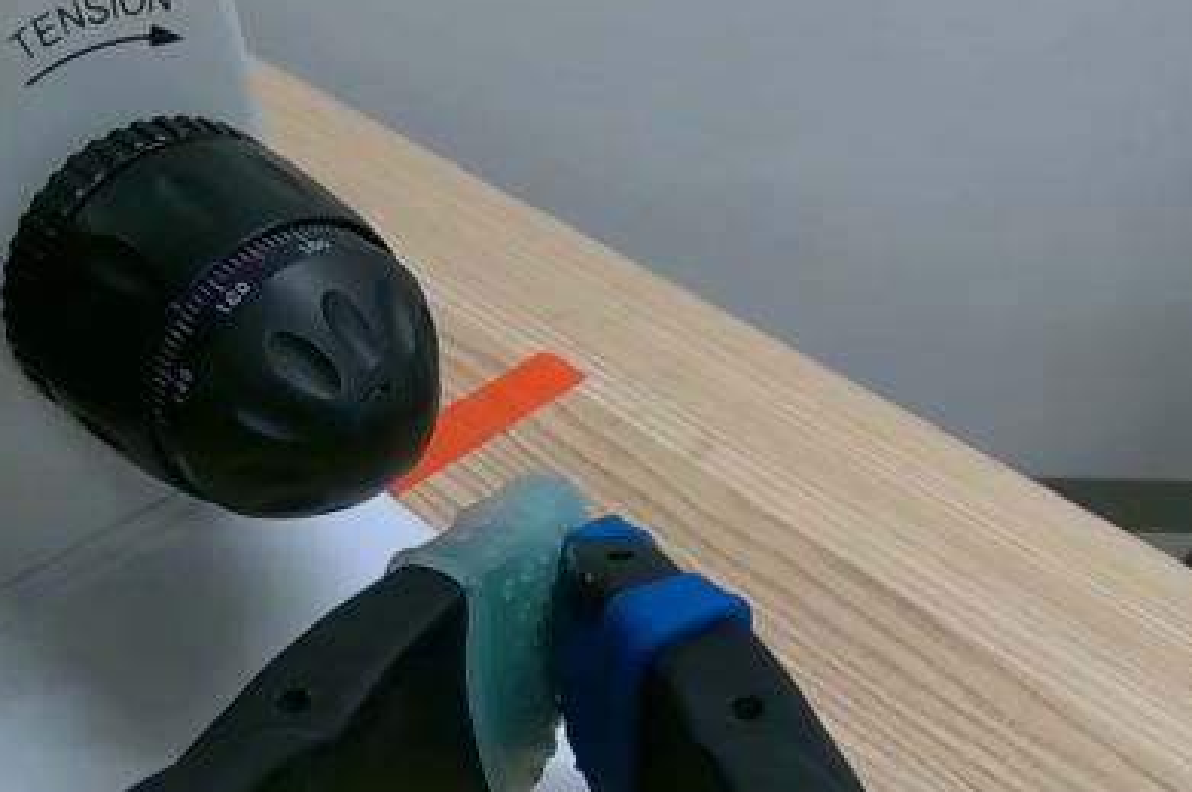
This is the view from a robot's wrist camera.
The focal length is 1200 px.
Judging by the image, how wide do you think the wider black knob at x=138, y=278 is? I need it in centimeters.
approx. 7.0 centimeters
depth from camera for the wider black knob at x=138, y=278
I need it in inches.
approx. 6.9 inches
